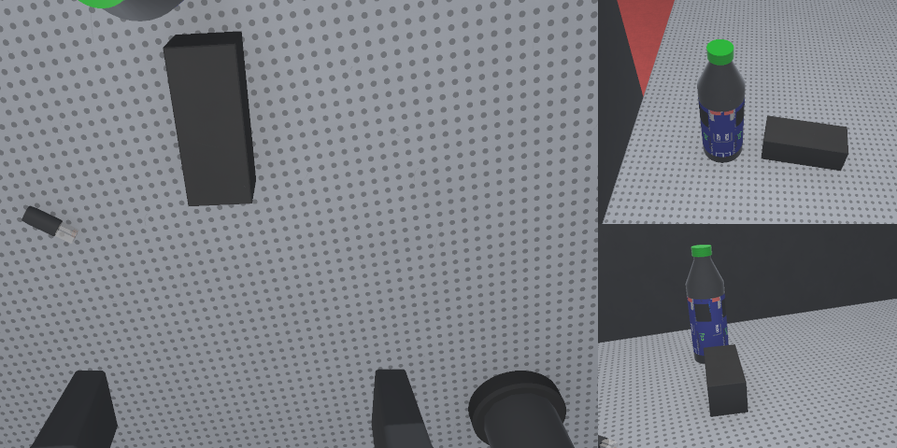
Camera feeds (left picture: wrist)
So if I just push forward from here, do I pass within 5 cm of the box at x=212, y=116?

no

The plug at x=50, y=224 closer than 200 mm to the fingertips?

no

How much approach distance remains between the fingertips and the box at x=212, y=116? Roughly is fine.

30 cm

